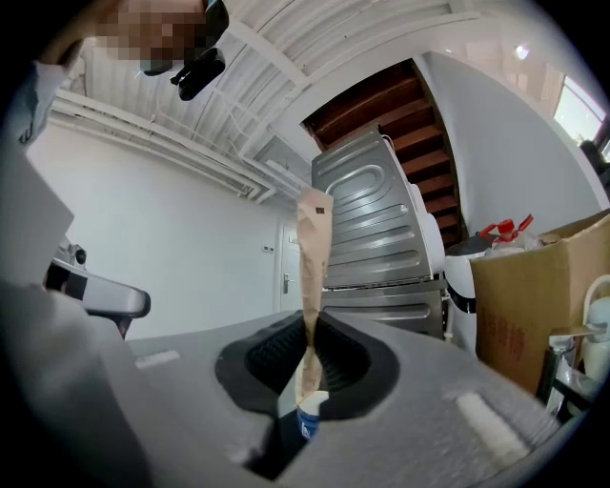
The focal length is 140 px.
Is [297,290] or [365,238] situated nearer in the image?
[365,238]

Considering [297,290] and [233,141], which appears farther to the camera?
[297,290]

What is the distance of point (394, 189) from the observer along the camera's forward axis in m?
0.523

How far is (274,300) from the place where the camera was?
6.833 ft

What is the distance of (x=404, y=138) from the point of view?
113.1 centimetres

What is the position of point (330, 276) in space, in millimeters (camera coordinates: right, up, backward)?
(94, -167, -620)

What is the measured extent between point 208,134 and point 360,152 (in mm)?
1877

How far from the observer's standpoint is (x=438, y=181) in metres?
1.226

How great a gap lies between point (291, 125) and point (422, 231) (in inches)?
58.71

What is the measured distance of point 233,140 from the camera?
1.507m

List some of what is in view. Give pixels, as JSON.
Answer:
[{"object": "tan paper toothbrush packet", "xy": [312, 253]}]

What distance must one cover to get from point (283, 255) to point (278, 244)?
21.3 cm

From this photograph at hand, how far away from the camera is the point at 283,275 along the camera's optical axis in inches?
91.66

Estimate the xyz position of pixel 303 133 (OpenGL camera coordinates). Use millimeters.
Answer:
(-59, 1113, -1327)

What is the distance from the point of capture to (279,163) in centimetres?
169.4

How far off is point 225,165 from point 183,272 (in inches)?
52.98

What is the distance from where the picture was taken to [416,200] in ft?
1.856

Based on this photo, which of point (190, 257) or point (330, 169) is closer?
point (330, 169)
